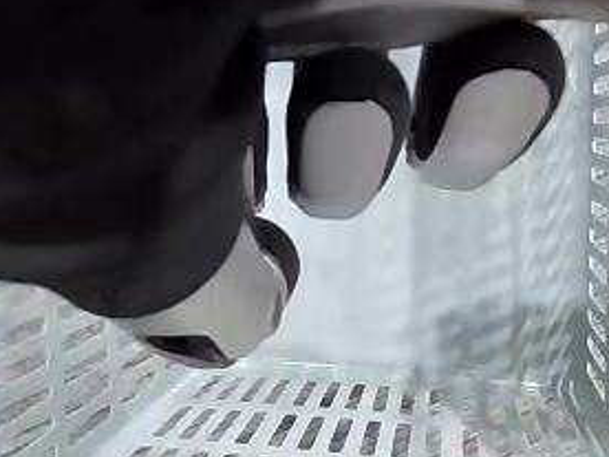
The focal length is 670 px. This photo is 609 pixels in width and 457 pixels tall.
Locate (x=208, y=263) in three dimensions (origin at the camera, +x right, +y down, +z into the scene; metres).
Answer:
(-0.012, 0.004, 0.083)

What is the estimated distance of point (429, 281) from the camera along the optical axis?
0.381 m

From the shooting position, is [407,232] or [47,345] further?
[407,232]

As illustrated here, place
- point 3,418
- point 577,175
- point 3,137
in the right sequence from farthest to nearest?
point 577,175, point 3,418, point 3,137

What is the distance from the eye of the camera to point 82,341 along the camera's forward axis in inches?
11.43

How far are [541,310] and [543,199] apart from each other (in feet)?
0.195

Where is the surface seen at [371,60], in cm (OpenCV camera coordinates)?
(0.9, -2.4, 9.5)

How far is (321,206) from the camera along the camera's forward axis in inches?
4.50

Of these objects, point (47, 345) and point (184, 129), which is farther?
point (47, 345)

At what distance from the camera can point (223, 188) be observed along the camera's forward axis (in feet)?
0.243

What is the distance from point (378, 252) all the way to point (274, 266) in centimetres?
28.0

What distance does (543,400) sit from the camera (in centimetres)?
36.2

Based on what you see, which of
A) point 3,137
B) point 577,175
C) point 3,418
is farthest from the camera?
point 577,175

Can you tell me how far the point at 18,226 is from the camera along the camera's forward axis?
0.063 meters

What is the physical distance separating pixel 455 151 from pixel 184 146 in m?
0.053

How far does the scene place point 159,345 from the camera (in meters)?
0.096

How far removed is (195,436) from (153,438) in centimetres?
2.0

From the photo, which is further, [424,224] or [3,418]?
[424,224]

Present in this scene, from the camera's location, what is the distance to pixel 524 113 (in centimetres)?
9.9

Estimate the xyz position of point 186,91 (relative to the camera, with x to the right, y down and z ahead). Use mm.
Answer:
(-11, -12, 59)

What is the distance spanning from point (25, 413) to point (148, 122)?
0.781 feet

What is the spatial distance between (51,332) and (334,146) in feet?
0.696

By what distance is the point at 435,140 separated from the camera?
0.340ft
